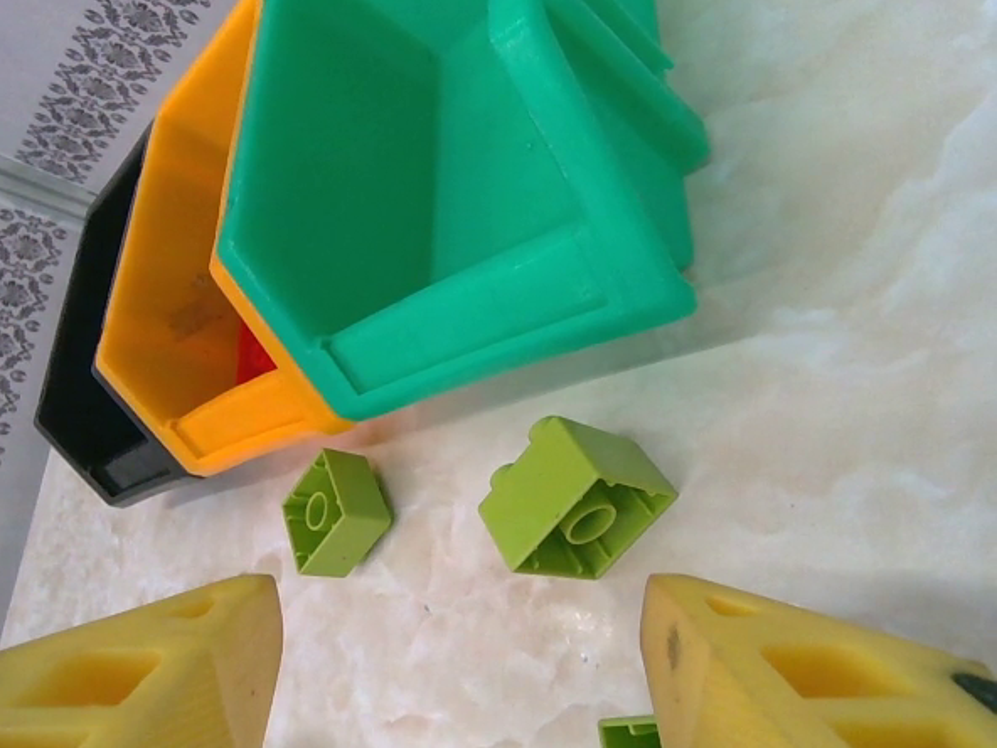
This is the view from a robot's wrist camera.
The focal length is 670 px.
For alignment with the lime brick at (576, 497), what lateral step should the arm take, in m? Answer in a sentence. Measured left/right from the fingertips, the lime brick at (576, 497) sits 0.024 meters right.
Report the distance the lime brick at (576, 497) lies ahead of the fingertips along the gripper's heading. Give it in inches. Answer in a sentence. Counting only the direction the gripper points, the lime brick at (576, 497) is ahead of the jaw tips by 1.7 inches.
